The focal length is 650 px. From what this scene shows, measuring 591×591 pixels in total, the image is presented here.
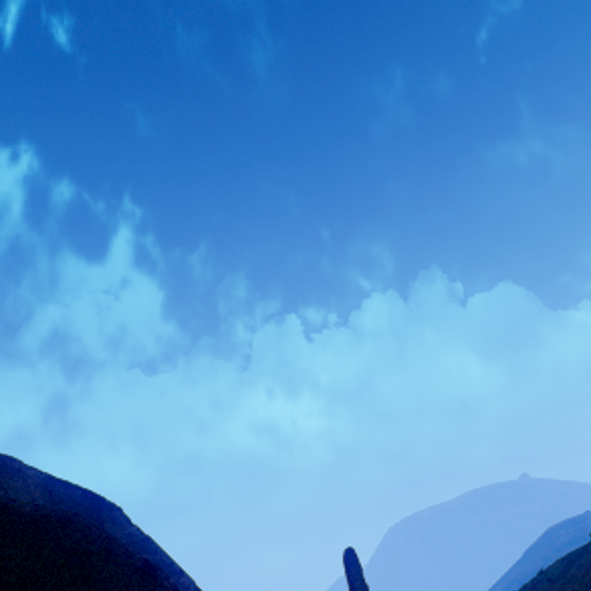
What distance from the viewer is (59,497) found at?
96.0 feet

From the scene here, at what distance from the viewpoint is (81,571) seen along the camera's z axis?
11323 mm

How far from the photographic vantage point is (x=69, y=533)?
1216 cm

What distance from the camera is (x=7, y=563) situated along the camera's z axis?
11.2 metres

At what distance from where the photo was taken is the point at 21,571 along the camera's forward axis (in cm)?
1115
